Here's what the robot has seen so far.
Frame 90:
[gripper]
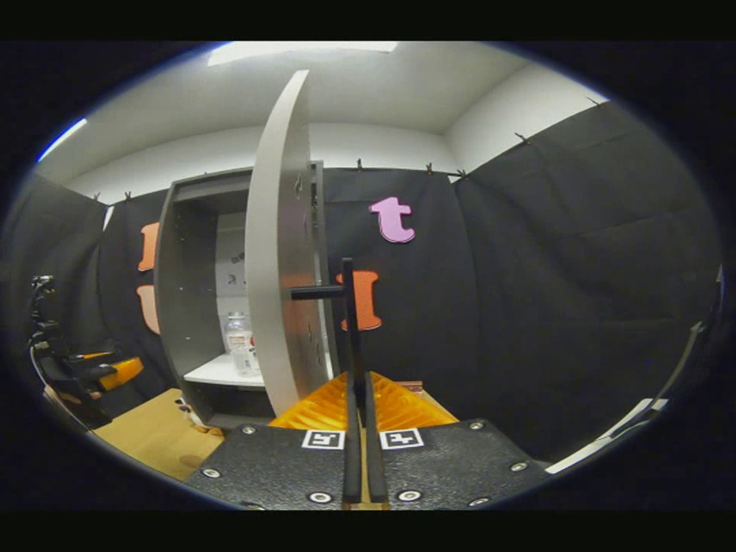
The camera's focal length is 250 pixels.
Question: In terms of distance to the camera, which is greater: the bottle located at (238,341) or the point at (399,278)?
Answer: the point at (399,278)

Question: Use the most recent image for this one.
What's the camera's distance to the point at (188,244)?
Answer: The camera is 23.9 cm from the point at (188,244).

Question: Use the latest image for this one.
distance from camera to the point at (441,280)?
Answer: Roughly 105.6 cm from the viewpoint.

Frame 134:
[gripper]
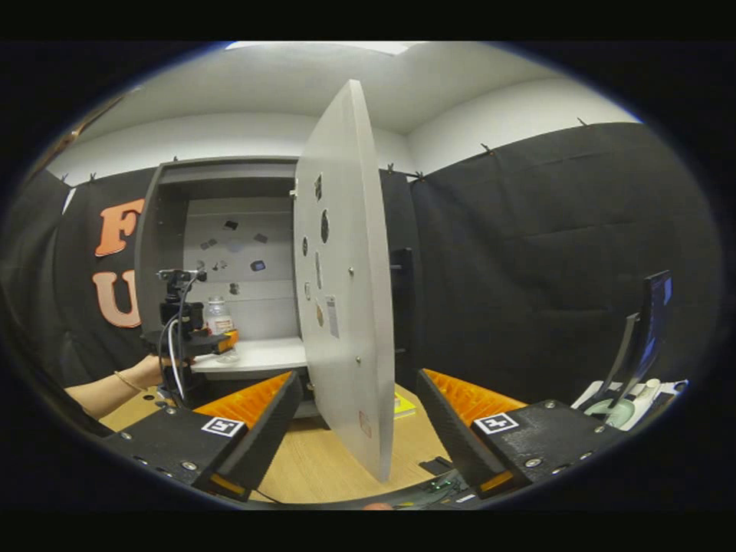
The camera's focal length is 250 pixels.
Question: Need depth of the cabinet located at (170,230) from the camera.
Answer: The depth is 22.9 cm.

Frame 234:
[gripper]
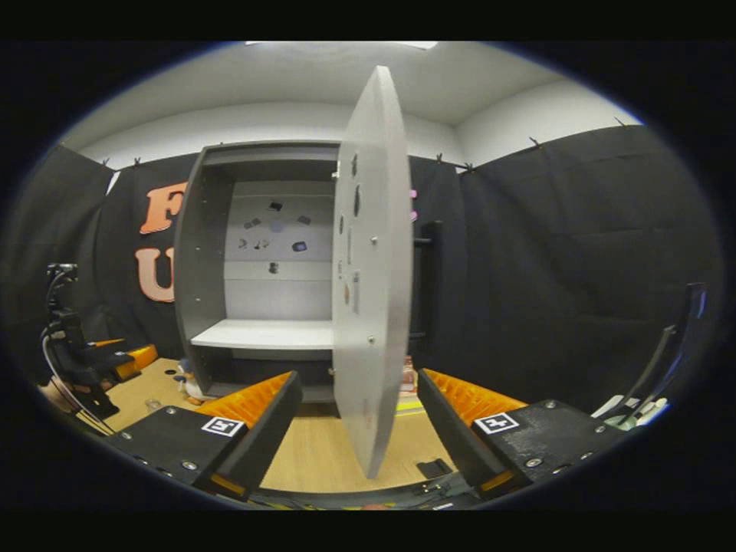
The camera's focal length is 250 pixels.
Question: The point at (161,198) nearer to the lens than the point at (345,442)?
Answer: no

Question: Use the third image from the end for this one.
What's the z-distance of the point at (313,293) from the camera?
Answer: The camera is 12.3 cm from the point at (313,293).

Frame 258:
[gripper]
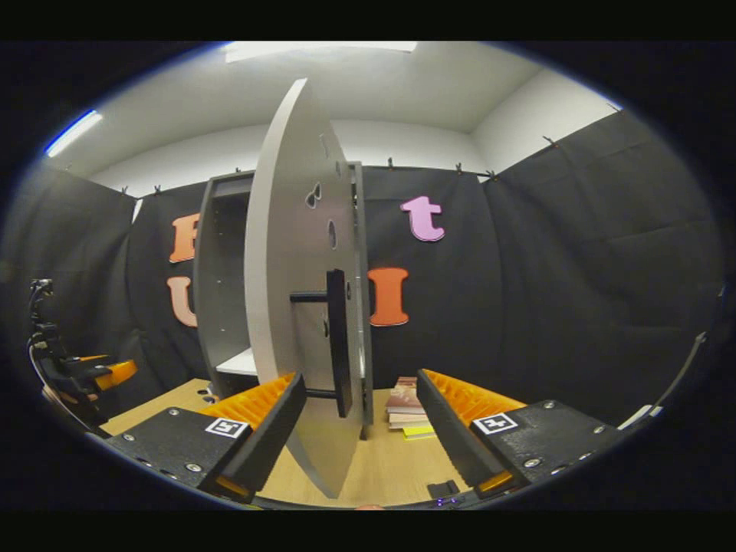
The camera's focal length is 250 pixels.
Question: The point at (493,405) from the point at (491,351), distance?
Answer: Close to 105.3 cm.

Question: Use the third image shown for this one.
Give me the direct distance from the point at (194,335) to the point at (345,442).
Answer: Somewhere around 21.8 cm.

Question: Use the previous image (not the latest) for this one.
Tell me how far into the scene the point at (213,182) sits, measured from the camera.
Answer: Somewhere near 25.1 cm.

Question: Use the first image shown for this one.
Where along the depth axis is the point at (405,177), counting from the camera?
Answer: 120.8 cm.

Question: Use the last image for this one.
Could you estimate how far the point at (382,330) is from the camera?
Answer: 94.8 cm from the camera.

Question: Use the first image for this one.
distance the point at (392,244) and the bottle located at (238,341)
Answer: It comes to 89.9 cm.

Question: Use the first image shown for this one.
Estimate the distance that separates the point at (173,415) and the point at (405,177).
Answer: The distance is about 140.9 cm.

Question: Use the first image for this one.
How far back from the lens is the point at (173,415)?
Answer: It's about 25.7 cm away.

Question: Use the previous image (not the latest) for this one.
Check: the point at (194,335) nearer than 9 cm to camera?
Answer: no

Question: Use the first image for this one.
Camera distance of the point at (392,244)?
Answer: I'd estimate 105.4 cm.

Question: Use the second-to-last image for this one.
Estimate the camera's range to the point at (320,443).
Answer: The point at (320,443) sits about 21.0 cm away.

